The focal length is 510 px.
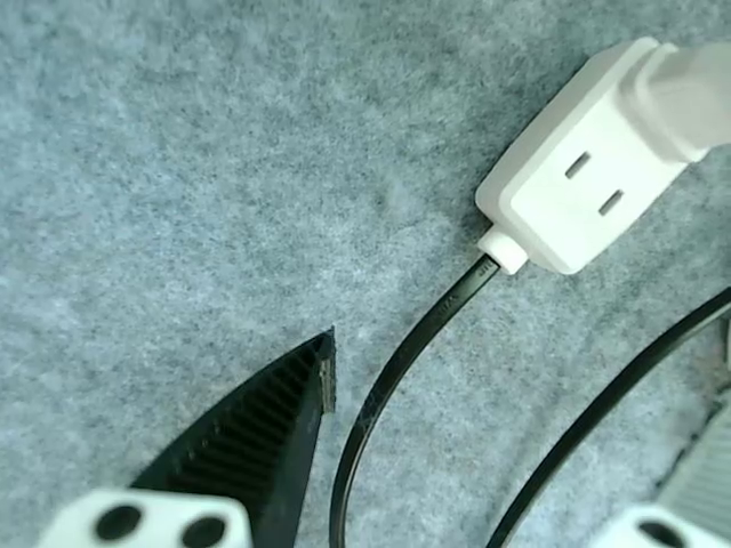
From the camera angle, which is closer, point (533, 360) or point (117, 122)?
point (117, 122)

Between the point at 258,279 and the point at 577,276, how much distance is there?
85 mm

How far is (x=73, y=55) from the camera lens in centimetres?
11.1

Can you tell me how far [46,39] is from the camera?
4.30 inches

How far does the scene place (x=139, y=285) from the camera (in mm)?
123

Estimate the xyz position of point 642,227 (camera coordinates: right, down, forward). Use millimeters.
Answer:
(75, -13, 140)

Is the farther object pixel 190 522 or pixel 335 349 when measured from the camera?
pixel 335 349

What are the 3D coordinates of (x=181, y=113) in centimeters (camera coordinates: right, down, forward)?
(-4.1, -3.6, 11.6)

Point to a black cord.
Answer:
[400,365]

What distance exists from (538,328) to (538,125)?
0.054 metres

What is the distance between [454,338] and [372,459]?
40 millimetres

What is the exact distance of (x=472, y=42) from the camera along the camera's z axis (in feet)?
0.402

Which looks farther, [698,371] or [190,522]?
[698,371]

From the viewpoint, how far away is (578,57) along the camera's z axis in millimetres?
127

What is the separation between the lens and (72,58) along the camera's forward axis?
4.36 inches

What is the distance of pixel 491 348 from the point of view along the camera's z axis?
0.141 m

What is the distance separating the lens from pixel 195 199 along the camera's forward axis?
121mm

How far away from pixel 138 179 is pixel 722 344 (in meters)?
0.165
